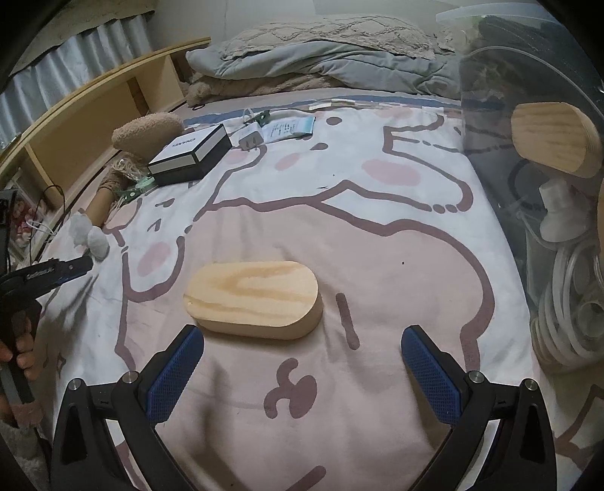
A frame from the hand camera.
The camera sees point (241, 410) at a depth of one hundred eight millimetres.
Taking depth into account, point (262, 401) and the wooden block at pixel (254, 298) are sixty millimetres apart.
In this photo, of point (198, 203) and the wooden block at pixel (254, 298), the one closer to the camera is the wooden block at pixel (254, 298).
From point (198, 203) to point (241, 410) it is two hundred twenty-six millimetres.
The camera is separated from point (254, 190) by two hundred thirty-two millimetres.
